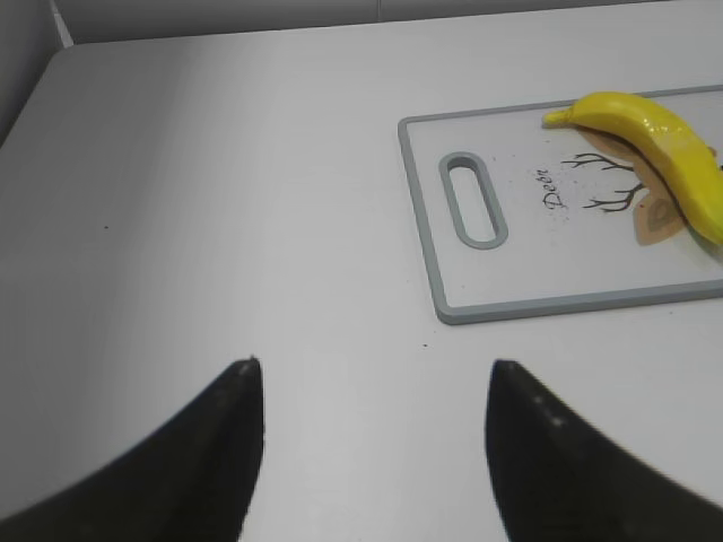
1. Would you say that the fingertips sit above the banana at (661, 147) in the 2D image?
No.
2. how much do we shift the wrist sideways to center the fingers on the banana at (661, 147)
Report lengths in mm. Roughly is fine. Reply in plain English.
Laterally, the banana at (661, 147) lies away from the gripper tips by 231mm right.
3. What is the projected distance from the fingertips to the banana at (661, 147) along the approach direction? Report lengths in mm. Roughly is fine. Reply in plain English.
In the gripper's forward direction, the gap from the tips to the banana at (661, 147) measures 344mm.
